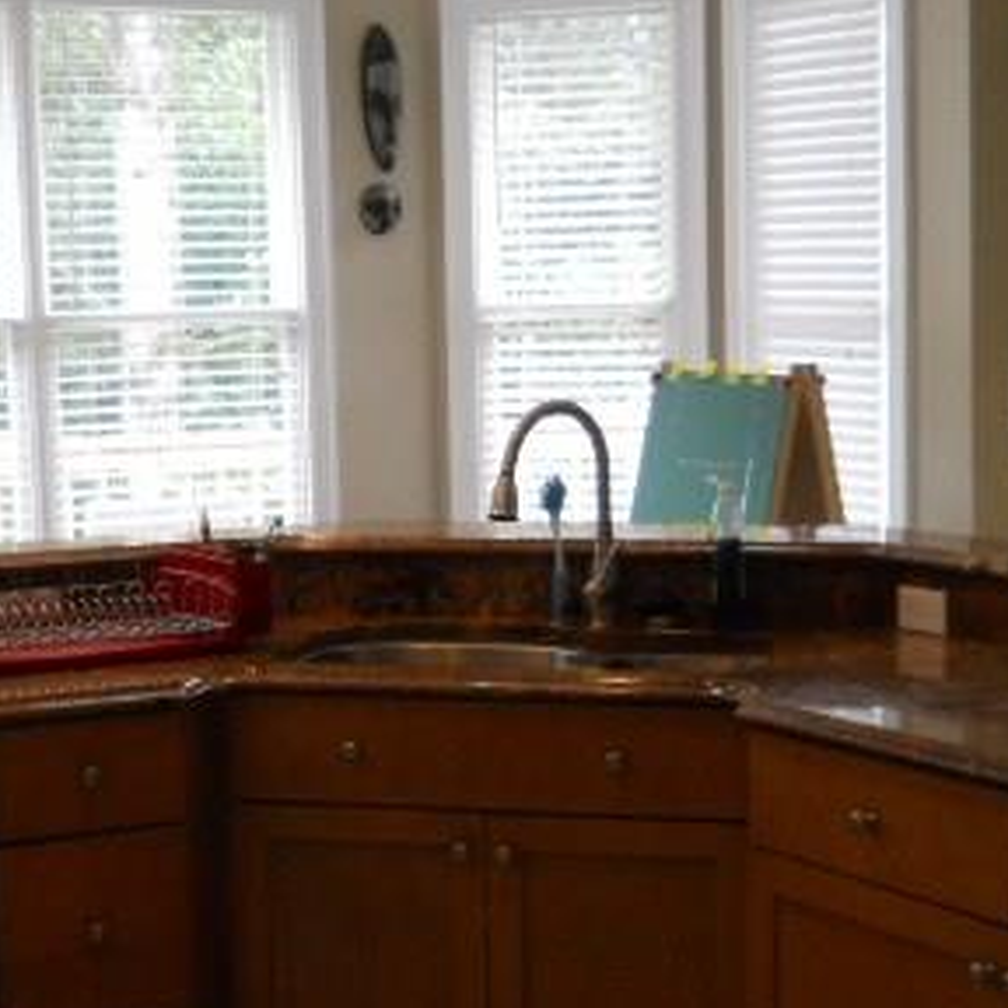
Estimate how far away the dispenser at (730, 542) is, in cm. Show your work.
Opposite edges: (729, 473), (731, 629)
Actual span ≈ 25.1 cm
Apparent span = √((731 - 729)² + (629 - 473)²) = 156 px
Focal length ≈ 2400 px
Distance from the camera = focal length × actual span / apparent span = 2400 × 25.1 / 156 = 386.2 cm
